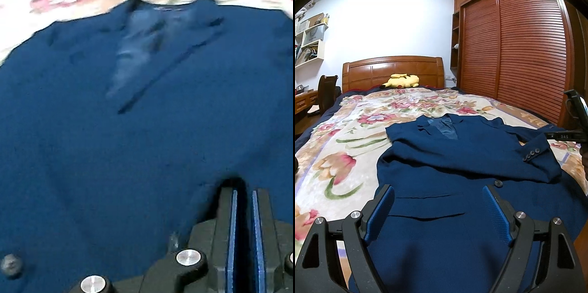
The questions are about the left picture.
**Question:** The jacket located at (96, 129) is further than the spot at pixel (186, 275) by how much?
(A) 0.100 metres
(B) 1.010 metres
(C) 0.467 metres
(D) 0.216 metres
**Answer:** D

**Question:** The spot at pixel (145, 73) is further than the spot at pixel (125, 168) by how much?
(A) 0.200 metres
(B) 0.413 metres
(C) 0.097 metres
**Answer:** C

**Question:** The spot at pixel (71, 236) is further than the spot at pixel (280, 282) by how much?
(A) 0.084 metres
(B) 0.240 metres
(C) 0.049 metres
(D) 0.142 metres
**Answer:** D

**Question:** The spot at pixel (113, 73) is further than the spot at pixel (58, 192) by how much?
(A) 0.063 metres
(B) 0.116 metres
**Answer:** B

